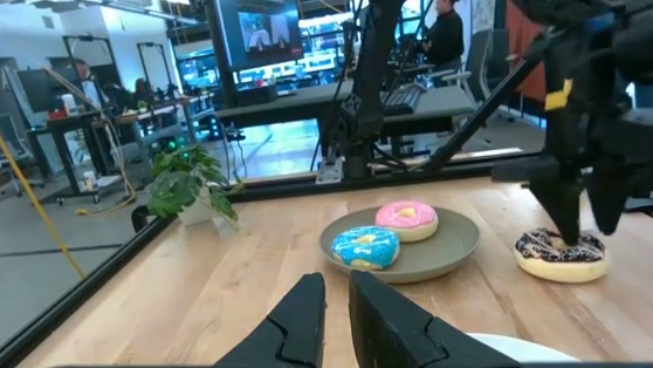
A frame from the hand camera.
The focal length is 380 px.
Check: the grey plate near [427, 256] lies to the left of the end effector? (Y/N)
N
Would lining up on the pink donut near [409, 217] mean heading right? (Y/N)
Y
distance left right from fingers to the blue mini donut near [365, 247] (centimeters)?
Right by 6.9 centimeters
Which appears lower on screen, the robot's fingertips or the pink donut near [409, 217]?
The robot's fingertips
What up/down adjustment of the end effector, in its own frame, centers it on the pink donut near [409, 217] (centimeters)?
Down by 11.6 centimeters
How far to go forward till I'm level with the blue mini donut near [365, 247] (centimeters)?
Approx. 30.5 centimeters
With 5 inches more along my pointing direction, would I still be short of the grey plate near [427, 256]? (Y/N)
Y
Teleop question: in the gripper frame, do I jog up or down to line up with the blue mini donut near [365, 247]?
Down
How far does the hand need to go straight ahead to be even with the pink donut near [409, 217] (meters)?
Approx. 0.366 meters
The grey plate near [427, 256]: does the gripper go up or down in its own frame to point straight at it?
Down
